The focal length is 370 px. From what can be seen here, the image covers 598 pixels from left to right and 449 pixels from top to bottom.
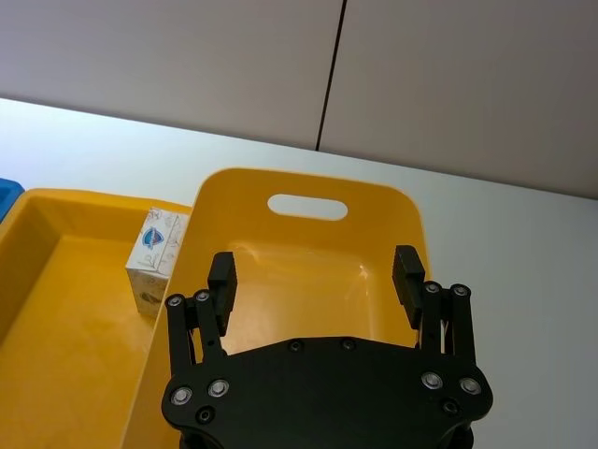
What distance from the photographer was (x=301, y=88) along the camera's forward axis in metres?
0.449

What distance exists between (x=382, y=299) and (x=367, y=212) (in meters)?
0.098

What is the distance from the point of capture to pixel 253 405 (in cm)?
10.6

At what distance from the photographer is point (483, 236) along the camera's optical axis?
1.585ft

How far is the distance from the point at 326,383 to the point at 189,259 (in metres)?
0.216

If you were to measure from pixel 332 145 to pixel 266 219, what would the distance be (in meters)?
0.187

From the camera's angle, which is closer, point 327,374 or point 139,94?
point 327,374

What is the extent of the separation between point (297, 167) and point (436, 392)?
1.380 ft

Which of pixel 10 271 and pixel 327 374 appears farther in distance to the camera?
pixel 10 271

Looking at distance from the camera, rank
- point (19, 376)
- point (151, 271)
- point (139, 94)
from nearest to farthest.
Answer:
1. point (151, 271)
2. point (19, 376)
3. point (139, 94)

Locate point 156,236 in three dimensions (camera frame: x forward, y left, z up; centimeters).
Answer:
(29.6, 11.6, -1.0)

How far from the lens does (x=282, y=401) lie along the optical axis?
4.18 inches

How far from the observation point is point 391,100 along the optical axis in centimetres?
44.4

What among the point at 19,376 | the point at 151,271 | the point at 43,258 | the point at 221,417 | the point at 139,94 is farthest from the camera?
the point at 139,94

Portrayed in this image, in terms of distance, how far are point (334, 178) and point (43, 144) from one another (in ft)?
1.307

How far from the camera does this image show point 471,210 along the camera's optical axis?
1.651ft

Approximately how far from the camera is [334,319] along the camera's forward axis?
389mm

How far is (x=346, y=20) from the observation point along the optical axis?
1.224 feet

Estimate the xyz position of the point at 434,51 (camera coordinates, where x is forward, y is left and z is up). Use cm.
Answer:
(38.5, -14.2, 18.1)

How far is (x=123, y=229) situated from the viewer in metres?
0.375

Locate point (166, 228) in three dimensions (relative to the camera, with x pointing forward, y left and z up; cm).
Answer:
(30.1, 11.0, -0.4)

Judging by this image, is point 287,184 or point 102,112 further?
point 102,112

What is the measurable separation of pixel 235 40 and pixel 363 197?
9.10 inches
